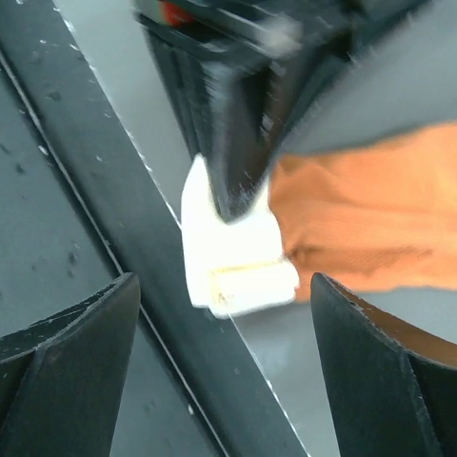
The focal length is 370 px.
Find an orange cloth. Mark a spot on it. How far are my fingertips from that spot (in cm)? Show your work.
Where the fingertips would meet: pixel (224, 282), depth ≈ 14.9 cm
Orange cloth: pixel (431, 207), depth ≈ 19.9 cm
Forward = object depth - fingertip depth = 19.9 - 14.9 = 5.0 cm
Right of the fingertips ≈ 11.0 cm
Down from the fingertips ≈ -3.3 cm
Total distance = sqrt(forward^2 + right^2 + down^2) = sqrt(5.0^2 + 11.0^2 + (-3.3)^2) = 12.5 cm
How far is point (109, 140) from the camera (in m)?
0.198
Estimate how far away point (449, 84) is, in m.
0.204
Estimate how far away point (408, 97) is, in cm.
20.2
